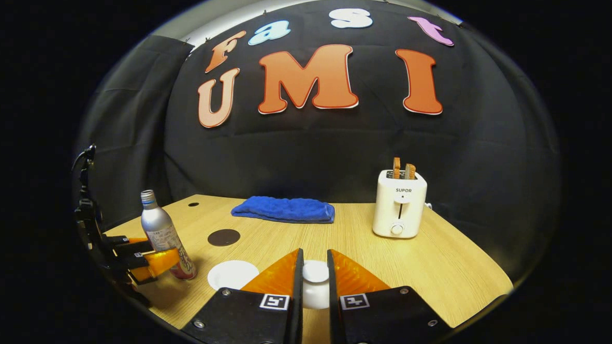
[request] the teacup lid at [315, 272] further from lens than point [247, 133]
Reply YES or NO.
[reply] NO.
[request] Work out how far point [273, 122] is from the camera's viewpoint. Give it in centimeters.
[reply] Approximately 63.4 cm.
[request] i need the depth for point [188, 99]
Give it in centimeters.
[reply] Approximately 74.3 cm.
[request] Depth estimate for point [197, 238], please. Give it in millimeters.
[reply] Approximately 391 mm.
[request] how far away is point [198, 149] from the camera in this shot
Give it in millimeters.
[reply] Approximately 789 mm.
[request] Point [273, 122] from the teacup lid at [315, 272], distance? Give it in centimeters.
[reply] Approximately 62.9 cm.
